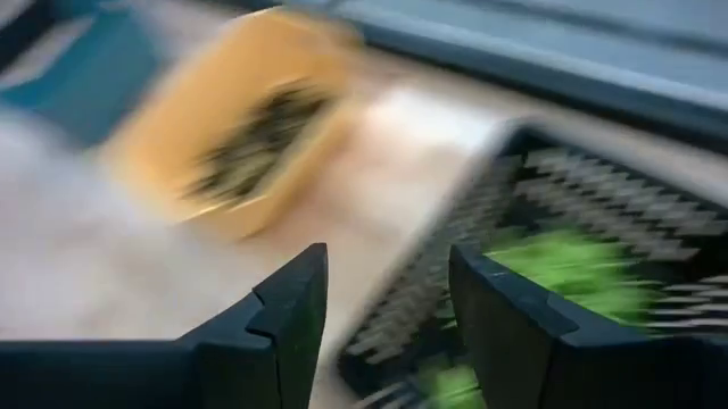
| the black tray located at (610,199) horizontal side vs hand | Right |
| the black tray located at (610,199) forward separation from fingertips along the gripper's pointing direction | 6.8 centimetres |
